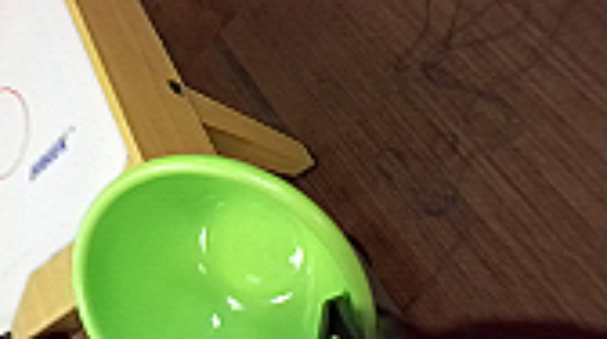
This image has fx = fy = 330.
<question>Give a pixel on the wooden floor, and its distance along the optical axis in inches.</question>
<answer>column 471, row 135, 36 in</answer>
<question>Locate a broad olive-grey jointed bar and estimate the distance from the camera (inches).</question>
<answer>No broad olive-grey jointed bar in this image.</answer>
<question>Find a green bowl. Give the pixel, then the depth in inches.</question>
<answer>column 218, row 254, 8 in</answer>
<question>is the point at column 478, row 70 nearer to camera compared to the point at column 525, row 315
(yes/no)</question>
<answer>No.</answer>
